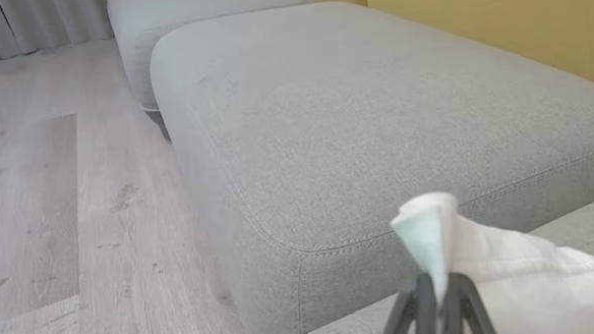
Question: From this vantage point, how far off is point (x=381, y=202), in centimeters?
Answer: around 48.2 cm

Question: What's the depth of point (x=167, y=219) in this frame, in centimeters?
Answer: around 126.4 cm

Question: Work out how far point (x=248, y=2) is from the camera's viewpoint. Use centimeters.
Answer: around 161.0 cm

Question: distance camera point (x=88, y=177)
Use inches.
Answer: around 61.4 in

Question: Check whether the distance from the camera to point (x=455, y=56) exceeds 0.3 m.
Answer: yep

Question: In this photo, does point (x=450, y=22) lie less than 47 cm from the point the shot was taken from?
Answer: nope

